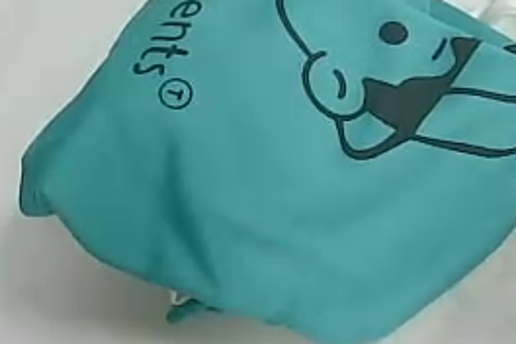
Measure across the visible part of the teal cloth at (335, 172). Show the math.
Physical size ≈ 16.1 cm
Edges: (133, 18), (467, 273)
Size in pixels = √((467 - 133)² + (273 - 18)²) = 420 px
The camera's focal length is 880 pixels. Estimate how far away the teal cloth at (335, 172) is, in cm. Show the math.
Depth = focal length × physical size / size in pixels = 880 × 16.1 / 420 = 33.7 cm
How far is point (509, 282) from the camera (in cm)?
30.6
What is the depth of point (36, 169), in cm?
31.7
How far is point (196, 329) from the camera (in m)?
0.345
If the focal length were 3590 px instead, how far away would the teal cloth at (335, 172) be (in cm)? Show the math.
Depth = focal length × physical size / size in pixels = 3590 × 16.1 / 420 = 137.6 cm
